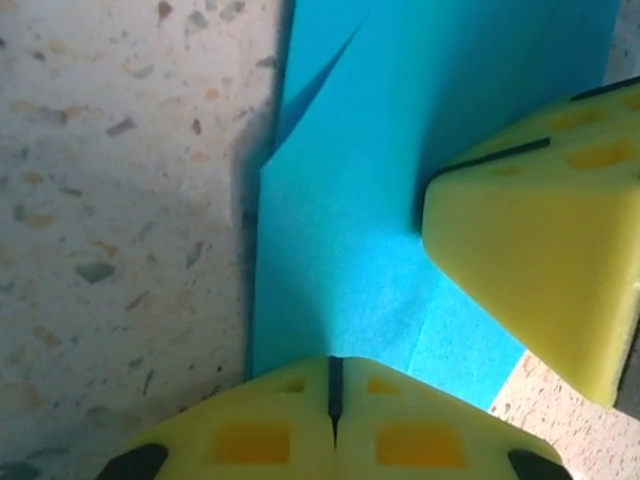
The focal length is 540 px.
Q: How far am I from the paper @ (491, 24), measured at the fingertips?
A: 0.068m
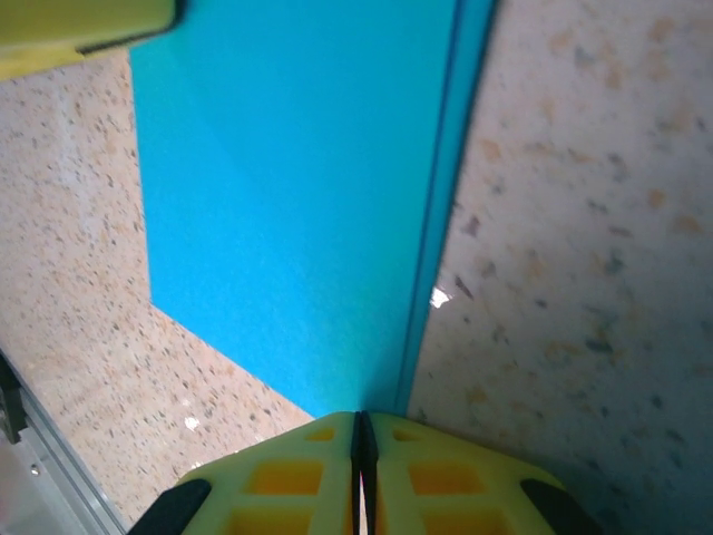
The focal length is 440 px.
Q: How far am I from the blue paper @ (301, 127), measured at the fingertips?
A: 0.064m
